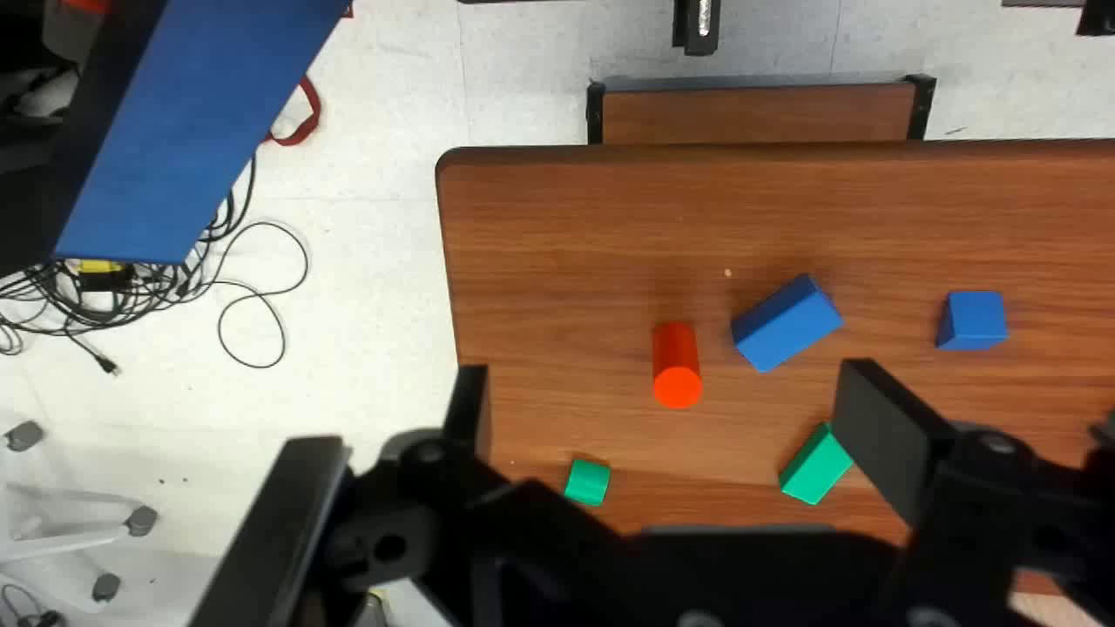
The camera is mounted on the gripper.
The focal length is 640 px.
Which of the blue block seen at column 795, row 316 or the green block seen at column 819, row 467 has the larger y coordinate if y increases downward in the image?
The green block.
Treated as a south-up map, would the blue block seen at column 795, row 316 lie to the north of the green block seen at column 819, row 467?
No.
